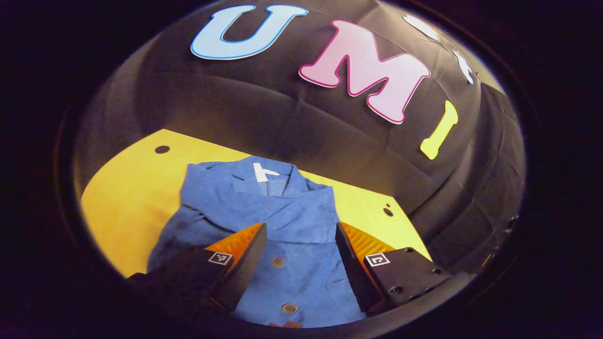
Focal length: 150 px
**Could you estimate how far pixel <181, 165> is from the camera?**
Approximately 332 mm.

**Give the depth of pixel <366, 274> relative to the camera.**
Approximately 59 mm.

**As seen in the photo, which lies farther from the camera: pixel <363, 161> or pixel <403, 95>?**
Pixel <363, 161>.

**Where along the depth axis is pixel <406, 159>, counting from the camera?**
Approximately 421 mm.

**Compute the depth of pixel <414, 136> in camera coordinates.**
Approximately 363 mm.

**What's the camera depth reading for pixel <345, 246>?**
Approximately 101 mm.

